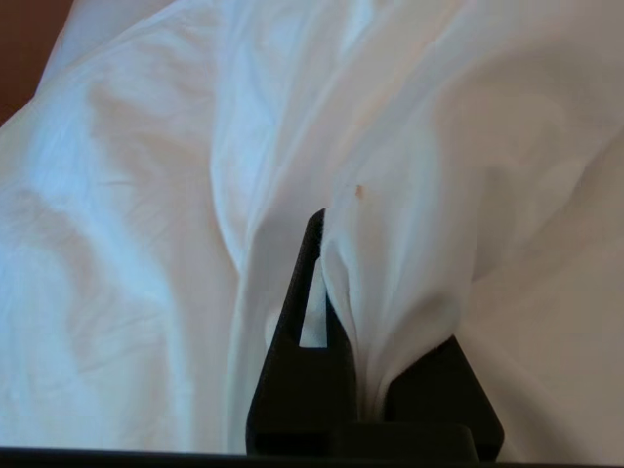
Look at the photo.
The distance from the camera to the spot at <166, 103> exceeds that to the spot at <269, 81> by 5.2 cm.
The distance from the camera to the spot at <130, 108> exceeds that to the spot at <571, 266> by 17.2 cm.
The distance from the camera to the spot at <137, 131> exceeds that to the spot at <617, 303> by 16.1 cm.
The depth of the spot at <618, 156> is 17.1 cm.
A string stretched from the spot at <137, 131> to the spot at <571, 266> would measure 29.2 cm.
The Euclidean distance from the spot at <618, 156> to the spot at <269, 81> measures 19.4 cm.
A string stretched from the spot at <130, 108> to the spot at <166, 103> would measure 3.3 cm.
